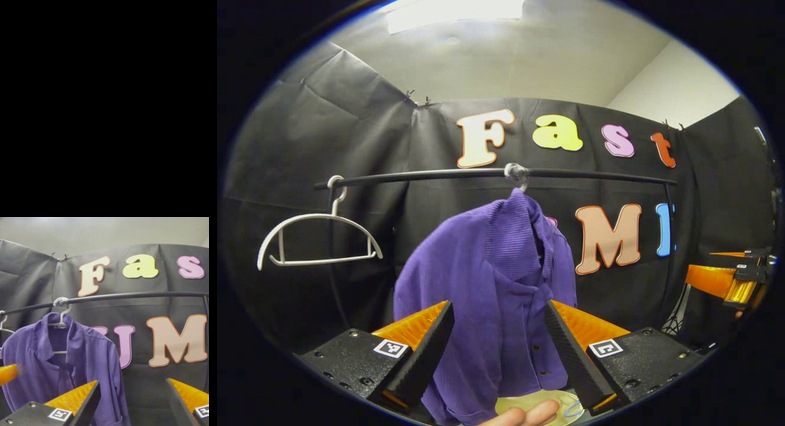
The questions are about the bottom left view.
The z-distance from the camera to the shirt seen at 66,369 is 14.7 inches.
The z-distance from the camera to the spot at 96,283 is 34.2 inches.
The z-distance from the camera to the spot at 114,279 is 32.4 inches.
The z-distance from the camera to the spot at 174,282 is 25.9 inches.
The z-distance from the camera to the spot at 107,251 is 36.5 inches.
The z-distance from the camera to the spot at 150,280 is 28.3 inches.
